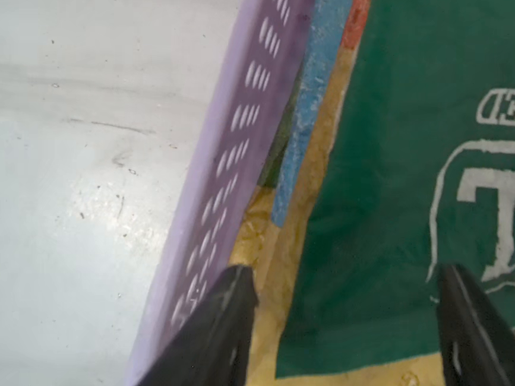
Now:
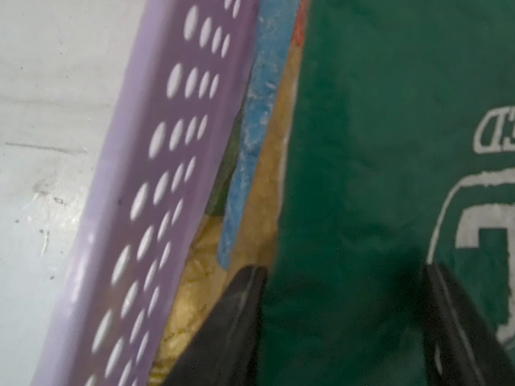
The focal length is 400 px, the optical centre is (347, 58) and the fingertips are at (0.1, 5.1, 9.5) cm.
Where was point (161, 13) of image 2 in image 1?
[250, 19]
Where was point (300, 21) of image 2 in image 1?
[352, 24]
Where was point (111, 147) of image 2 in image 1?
[212, 117]
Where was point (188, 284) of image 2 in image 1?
[242, 241]
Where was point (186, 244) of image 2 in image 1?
[239, 210]
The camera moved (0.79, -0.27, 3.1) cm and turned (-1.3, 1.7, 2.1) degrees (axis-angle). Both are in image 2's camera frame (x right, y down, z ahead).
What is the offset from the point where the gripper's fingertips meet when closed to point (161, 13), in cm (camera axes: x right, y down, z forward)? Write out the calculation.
In image 1: (250, 19)
Lens distortion: small
Corrected for the turn = (250, 19) rotated by (1.3, -1.7, -2.1) degrees = (236, 13)
Disparity in x = 236 - 161 = 75 px
Pixels from centre = 236 - 347 = -111 px
Depth = (focal length * move right - pixels from centre * move ahead) / disparity = (400 * 0.79 - (-111) * 3.1) / 75 = (316 - (-344.1)) / 75 = 660.1 / 75 = 8.8 cm
Right of the camera = (x - centre x) * depth / focal length = (161 - 347) * 8.8 / 400 = -4.1 cm
Down from the camera = (y - centre y) * depth / focal length = (13 - 58) * 8.8 / 400 = -1.0 cm
Offset = (right, down, depth) - fingertips = (-4.1, -1.0, 8.8) - (0.1, 5.1, 9.5) = (-4.2, -6.1, -0.7) cm
Would closing now pinch that exact spot? no
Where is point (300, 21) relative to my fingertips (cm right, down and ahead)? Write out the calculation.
In image 1: (352, 24)
Lens distortion: small
Corrected for the turn = (352, 24) rotated by (1.3, -1.7, -2.1) degrees = (339, 15)
Disparity in x = 339 - 300 = 39 px
Pixels from centre = 339 - 347 = -8 px
Depth = (focal length * move right - pixels from centre * move ahead) / disparity = (400 * 0.79 - (-8) * 3.1) / 39 = (316 - (-24.8)) / 39 = 340.8 / 39 = 8.7 cm
Right of the camera = (x - centre x) * depth / focal length = (300 - 347) * 8.7 / 400 = -1.0 cm
Down from the camera = (y - centre y) * depth / focal length = (21 - 58) * 8.7 / 400 = -0.8 cm
Offset = (right, down, depth) - fingertips = (-1.0, -0.8, 8.7) - (0.1, 5.1, 9.5) = (-1.1, -5.9, -0.8) cm
Would closing now pinch that exact spot? no
